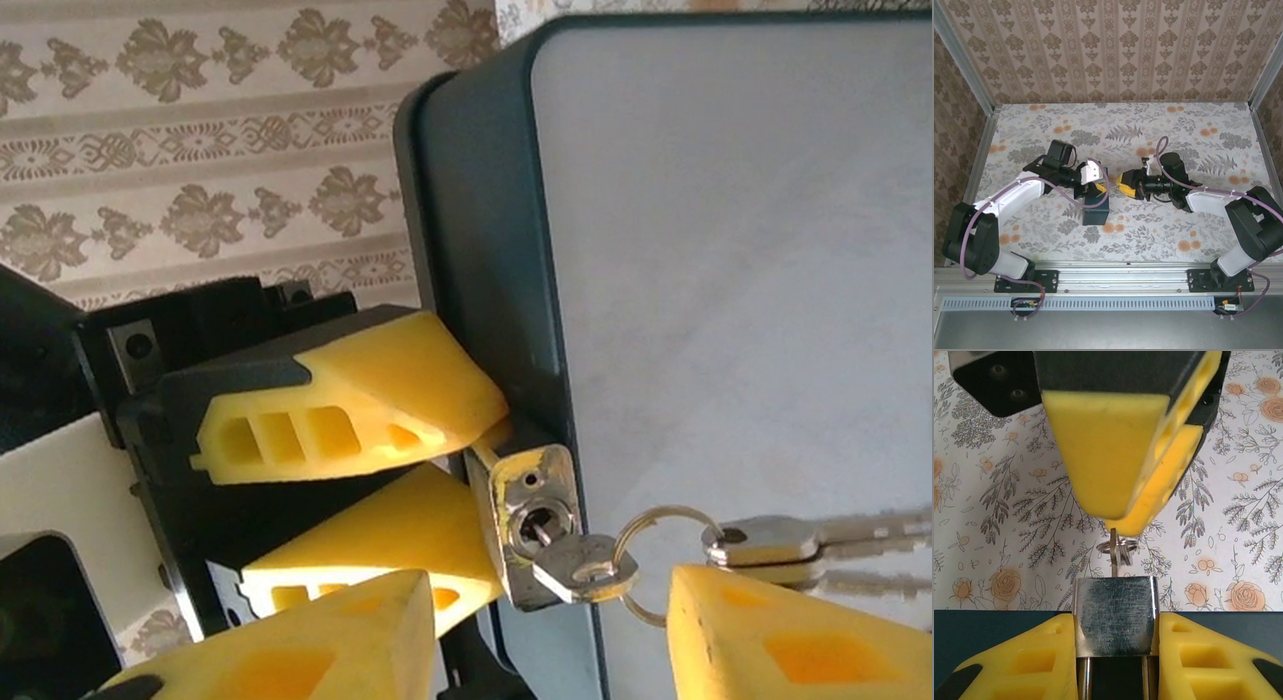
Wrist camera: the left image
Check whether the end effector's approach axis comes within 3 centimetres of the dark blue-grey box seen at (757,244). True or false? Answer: false
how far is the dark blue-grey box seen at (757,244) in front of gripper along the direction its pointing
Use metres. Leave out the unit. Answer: 0.062
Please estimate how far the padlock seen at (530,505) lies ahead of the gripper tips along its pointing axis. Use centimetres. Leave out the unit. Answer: 2.1
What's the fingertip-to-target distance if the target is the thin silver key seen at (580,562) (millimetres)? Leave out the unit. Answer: 13
